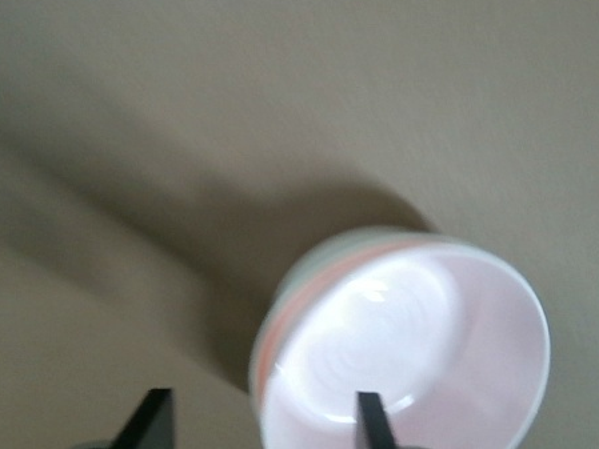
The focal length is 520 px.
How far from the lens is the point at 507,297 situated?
0.21m

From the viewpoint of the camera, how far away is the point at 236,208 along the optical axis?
21.8 cm

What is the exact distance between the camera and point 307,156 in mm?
216

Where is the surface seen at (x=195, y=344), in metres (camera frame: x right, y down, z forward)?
(-0.048, 0.055, 0.235)

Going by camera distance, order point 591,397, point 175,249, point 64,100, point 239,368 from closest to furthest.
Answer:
point 64,100, point 175,249, point 239,368, point 591,397

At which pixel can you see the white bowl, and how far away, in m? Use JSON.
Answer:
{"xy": [307, 275], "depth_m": 0.205}

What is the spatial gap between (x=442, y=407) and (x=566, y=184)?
0.12m

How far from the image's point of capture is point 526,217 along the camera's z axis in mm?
234

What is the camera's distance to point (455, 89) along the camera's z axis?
215mm

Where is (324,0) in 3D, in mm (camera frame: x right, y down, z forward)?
(10, -85, 199)

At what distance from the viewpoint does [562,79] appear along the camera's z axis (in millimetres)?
218

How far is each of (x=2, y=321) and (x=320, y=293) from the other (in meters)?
0.14

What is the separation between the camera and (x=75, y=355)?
22.9 cm

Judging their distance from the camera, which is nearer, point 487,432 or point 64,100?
point 64,100

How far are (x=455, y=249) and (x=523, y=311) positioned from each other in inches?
1.67

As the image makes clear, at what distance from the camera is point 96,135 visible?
0.667 feet

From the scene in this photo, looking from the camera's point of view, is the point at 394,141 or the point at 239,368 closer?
the point at 394,141
